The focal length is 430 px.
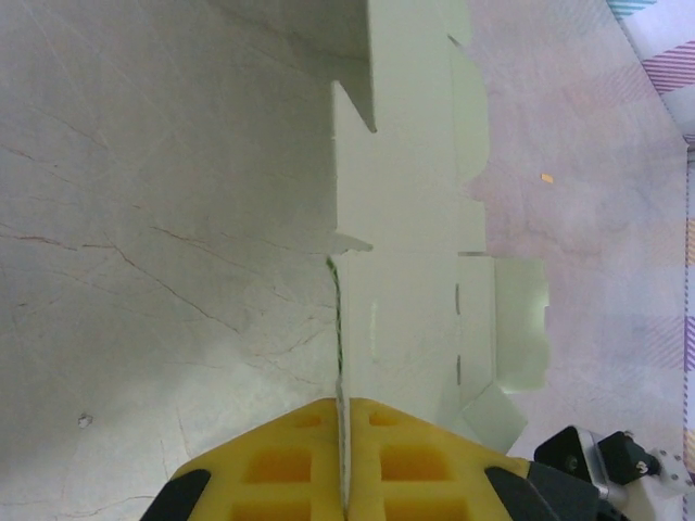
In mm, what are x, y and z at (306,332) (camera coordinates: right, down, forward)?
(-16, 34, 204)

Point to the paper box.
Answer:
[407,228]

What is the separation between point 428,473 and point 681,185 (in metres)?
0.81

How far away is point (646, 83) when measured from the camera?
1.910 feet

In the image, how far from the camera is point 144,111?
16.4 cm

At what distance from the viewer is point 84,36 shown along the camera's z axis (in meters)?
0.15

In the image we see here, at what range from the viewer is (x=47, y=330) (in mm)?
140

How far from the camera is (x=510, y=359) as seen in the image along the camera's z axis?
30.3 centimetres

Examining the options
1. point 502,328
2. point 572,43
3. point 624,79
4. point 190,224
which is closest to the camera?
point 190,224

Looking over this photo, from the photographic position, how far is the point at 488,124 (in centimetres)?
31.2

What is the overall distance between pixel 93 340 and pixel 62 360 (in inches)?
0.44

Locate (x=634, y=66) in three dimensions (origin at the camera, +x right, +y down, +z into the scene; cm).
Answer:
(38.6, -25.7, 55.5)

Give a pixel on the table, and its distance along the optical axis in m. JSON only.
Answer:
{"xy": [164, 217], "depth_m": 0.166}

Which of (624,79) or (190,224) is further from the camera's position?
(624,79)

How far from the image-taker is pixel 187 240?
17.1cm

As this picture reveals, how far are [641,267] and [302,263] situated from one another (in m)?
0.50

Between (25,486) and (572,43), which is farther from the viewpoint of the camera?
(572,43)

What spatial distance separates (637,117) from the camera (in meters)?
0.55

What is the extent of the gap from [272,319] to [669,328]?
0.62 meters
